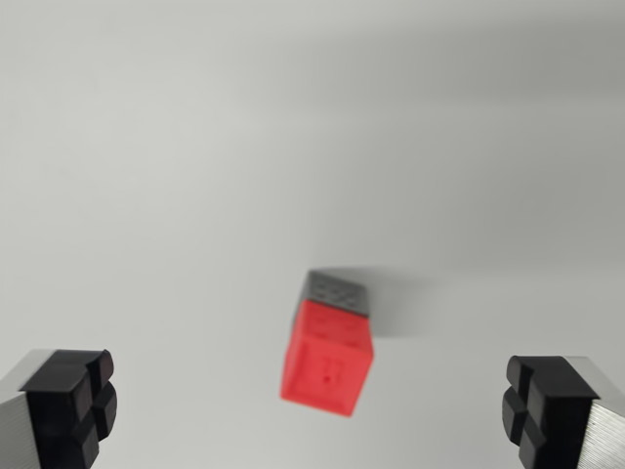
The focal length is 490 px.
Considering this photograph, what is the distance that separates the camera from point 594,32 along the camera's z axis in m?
0.371

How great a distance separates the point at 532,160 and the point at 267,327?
0.881 feet

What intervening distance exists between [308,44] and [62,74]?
193 millimetres

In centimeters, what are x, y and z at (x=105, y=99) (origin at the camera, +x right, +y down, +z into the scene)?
(-16.8, -10.8, 39.3)

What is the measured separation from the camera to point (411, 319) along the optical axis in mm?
448

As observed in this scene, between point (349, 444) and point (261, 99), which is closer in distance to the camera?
point (261, 99)

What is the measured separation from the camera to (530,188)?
1.341ft

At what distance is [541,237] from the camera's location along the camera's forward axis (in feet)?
1.384

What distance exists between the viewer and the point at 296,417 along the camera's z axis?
0.483 m

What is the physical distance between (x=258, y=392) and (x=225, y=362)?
4.4 cm

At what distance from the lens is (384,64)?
38.1cm

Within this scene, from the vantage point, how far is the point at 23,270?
43.9cm

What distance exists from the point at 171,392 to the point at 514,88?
404 millimetres

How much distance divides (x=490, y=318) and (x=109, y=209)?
1.135 ft

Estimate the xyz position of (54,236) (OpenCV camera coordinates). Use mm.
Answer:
(-229, 1, 429)

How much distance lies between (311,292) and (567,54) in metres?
0.268

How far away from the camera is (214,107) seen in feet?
1.291

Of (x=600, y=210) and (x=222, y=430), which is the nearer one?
(x=600, y=210)

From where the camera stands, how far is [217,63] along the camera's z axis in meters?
0.383

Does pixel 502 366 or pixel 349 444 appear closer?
pixel 502 366

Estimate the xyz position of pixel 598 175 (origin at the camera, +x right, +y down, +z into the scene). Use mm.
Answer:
(226, -49, 404)

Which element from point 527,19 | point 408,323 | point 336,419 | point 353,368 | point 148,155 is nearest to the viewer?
point 353,368

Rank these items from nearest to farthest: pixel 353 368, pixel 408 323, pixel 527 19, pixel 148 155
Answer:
1. pixel 353 368
2. pixel 527 19
3. pixel 148 155
4. pixel 408 323
